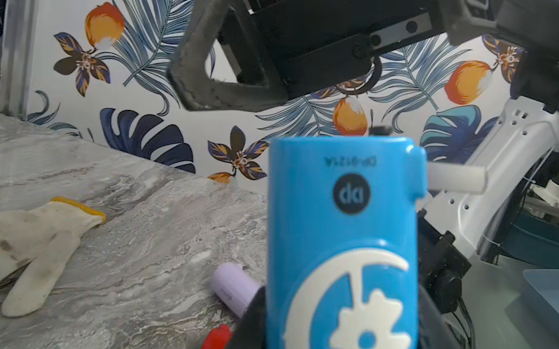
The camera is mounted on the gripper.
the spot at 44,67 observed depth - 75.6 centimeters
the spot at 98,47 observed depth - 71.8 centimeters
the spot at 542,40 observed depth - 25.9 centimeters
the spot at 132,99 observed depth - 74.4 centimeters
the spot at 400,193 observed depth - 6.5 centimeters
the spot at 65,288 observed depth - 40.9 centimeters
